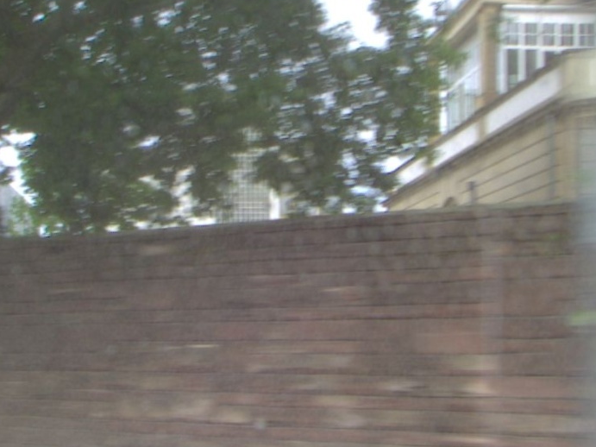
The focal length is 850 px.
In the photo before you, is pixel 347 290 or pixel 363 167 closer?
pixel 347 290

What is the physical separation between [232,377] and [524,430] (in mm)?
2658

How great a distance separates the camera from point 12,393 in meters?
8.84

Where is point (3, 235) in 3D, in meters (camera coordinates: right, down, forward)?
(-3.40, 0.12, 9.58)

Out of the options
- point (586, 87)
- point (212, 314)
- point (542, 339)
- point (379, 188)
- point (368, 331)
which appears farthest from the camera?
point (379, 188)

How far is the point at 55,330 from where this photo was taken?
28.4ft

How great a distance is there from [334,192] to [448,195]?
13268 millimetres

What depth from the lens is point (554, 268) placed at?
22.9 ft

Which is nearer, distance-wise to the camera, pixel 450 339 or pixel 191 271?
pixel 450 339

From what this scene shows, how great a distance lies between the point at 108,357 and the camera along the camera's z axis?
8.41 meters

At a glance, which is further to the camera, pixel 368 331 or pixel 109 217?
pixel 109 217

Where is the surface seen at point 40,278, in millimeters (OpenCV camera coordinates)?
(-2739, 550, 8808)

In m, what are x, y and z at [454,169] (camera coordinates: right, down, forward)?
(4.58, -1.47, 26.11)

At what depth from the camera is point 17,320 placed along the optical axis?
8.87 meters

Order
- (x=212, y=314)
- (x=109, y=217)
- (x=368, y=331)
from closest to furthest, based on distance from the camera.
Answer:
(x=368, y=331) → (x=212, y=314) → (x=109, y=217)

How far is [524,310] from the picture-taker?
23.0 feet

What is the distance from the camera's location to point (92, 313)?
8529 millimetres

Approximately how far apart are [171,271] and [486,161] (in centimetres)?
1687

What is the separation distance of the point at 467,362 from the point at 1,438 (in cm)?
509

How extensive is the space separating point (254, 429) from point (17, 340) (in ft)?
9.58

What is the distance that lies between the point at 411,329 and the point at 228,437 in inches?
79.6

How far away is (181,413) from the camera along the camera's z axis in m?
8.05

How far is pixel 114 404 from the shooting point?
834 cm
